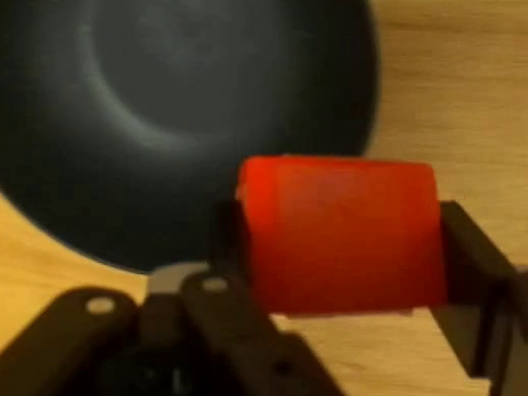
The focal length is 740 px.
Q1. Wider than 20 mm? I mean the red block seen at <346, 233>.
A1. Yes

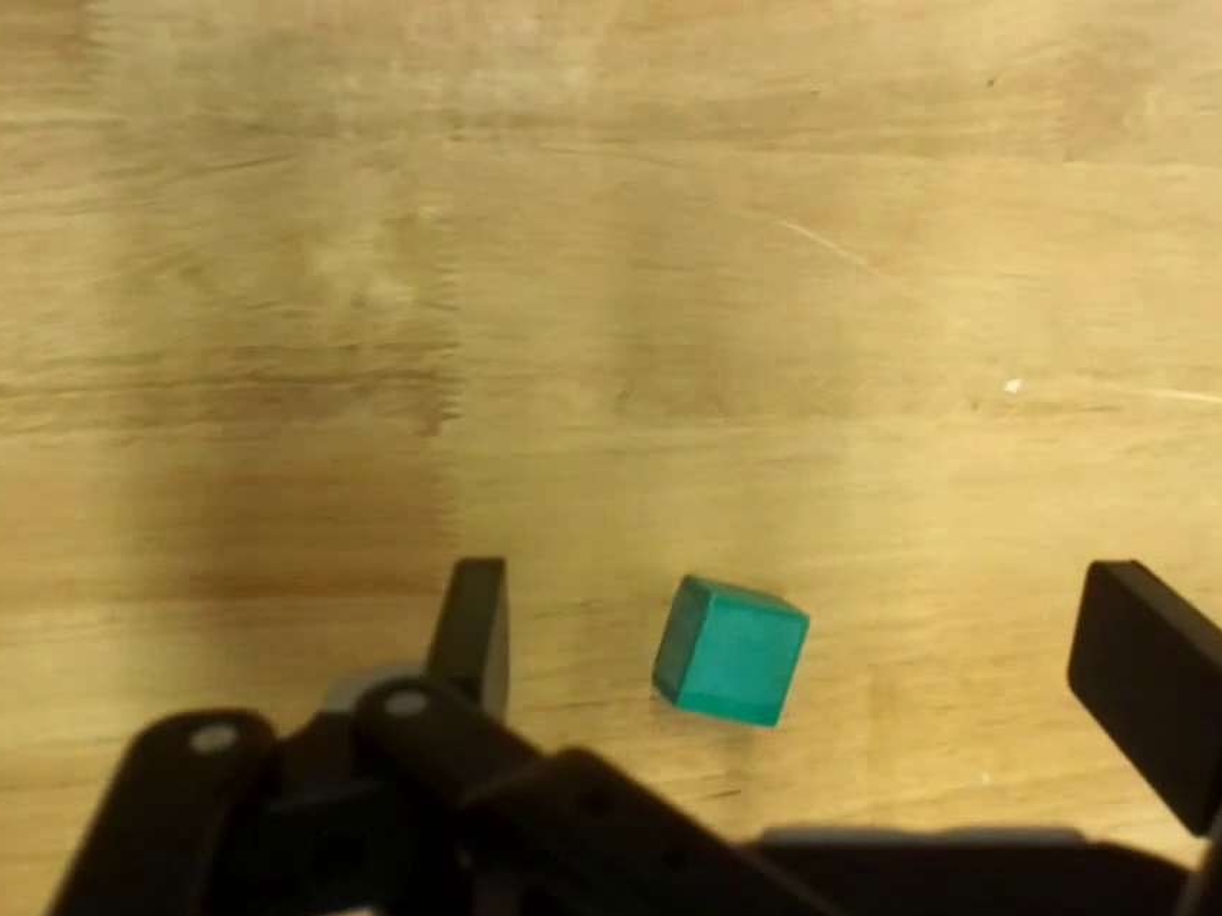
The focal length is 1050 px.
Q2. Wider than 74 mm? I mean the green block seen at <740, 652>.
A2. No

